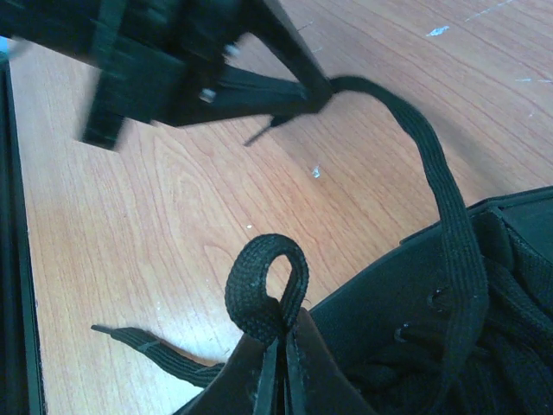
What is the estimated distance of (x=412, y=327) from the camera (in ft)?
0.36

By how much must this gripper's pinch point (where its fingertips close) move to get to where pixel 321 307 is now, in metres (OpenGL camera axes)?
(0.017, -0.007, -0.041)

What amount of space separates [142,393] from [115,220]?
117mm

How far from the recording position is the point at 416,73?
20.6 cm

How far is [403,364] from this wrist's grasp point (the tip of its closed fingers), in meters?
0.04

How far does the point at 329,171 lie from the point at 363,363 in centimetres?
11.3

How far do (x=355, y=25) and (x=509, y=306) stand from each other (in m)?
0.21

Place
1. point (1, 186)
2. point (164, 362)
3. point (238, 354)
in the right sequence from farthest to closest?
point (1, 186) > point (164, 362) > point (238, 354)

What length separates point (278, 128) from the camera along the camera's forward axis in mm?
224

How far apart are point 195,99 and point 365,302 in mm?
105

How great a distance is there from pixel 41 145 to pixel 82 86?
72mm

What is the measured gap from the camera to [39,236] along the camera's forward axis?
0.848 ft

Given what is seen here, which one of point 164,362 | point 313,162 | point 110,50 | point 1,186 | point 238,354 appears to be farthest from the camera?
point 1,186

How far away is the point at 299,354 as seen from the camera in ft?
0.22

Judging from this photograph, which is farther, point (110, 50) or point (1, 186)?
point (1, 186)

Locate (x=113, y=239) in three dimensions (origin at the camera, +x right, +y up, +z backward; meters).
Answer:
(-0.112, -0.023, -0.231)

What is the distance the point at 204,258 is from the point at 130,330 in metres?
0.06

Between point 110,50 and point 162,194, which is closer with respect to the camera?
point 110,50

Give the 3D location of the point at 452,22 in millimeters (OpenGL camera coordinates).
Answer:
(112, 117, -213)

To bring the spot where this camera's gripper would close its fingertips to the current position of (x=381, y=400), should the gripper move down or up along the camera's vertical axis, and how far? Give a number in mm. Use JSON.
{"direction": "down", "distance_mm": 21}

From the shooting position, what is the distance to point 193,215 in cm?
21.7

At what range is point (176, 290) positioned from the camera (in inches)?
7.76

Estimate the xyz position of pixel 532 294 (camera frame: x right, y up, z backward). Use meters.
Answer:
(0.078, -0.027, -0.102)

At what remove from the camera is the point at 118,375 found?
0.19m

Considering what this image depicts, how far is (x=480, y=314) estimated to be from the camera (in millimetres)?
100

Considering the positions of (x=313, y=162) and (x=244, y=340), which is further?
(x=313, y=162)

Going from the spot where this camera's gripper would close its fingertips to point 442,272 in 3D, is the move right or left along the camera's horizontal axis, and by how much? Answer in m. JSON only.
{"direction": "right", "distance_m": 0.058}
